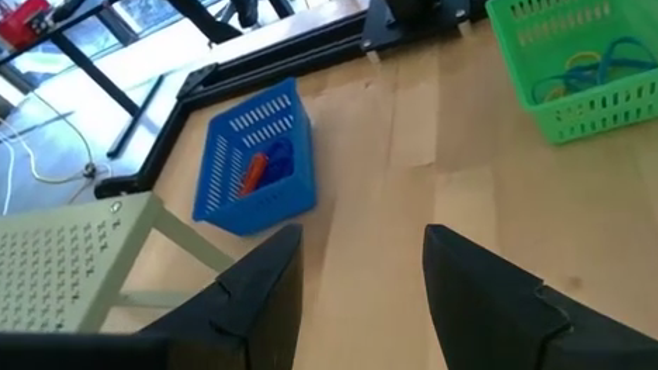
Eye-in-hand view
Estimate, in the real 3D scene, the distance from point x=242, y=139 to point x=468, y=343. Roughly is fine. roughly 477 millimeters
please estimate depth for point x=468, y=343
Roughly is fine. roughly 82 millimeters
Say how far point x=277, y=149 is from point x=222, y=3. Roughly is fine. roughly 2522 millimeters
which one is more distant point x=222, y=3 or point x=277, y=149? point x=222, y=3
